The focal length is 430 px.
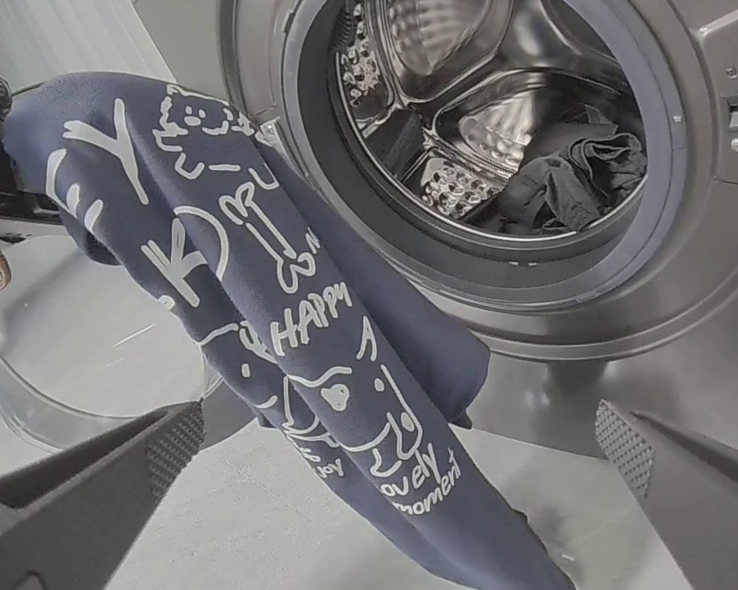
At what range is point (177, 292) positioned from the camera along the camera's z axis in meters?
0.17

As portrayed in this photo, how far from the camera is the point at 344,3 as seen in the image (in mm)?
287

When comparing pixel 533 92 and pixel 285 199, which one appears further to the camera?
pixel 533 92

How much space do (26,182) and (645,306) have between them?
39.5 centimetres

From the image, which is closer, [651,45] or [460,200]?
[651,45]

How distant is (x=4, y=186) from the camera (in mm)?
146

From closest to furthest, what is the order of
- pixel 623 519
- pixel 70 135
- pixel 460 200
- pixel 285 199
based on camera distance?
pixel 70 135, pixel 285 199, pixel 623 519, pixel 460 200

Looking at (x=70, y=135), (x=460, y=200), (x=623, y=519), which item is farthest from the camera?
(x=460, y=200)

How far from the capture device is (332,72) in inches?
14.42

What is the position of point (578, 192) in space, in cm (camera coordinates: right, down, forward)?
(19.6, -8.9, 36.2)

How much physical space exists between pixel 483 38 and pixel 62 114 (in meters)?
0.49

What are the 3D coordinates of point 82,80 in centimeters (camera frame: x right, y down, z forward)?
(-12.6, -8.5, 14.7)

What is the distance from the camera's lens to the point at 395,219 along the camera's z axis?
44.1 centimetres

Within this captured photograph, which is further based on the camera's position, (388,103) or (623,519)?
(388,103)

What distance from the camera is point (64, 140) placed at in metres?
0.14

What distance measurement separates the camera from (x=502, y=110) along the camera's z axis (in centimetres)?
54.6

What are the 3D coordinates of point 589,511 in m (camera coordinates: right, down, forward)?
(0.266, 0.282, 0.483)

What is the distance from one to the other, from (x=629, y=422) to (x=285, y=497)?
2.458 feet

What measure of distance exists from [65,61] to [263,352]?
2.25 metres

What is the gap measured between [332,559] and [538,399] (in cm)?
38.8

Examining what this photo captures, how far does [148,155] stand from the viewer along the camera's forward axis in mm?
154

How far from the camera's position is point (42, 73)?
5.893 feet

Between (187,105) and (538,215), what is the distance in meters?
0.39
